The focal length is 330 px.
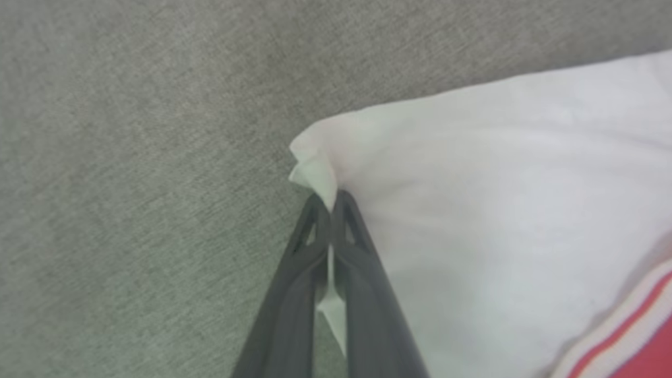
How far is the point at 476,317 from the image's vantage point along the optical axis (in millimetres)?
100

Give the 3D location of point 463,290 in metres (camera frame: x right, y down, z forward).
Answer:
(0.039, 0.031, 0.100)

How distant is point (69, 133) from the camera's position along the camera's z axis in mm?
105

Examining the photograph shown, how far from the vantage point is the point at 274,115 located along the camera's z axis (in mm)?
101

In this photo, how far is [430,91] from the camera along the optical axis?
0.322ft

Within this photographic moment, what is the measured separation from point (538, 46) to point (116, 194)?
140mm

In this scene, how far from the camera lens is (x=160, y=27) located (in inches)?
4.03

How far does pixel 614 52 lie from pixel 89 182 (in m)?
0.171

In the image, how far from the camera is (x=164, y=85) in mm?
102

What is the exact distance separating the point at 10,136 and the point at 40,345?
0.231 ft

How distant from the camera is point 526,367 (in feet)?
0.326

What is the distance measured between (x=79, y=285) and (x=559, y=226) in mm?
153

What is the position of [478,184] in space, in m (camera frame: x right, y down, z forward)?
(0.043, -0.001, 0.098)

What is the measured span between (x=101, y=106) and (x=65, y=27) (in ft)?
0.099

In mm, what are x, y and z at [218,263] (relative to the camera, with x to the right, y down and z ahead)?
(-37, 23, 104)

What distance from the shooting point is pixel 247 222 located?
0.337ft

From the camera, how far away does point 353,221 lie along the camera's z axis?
0.298ft
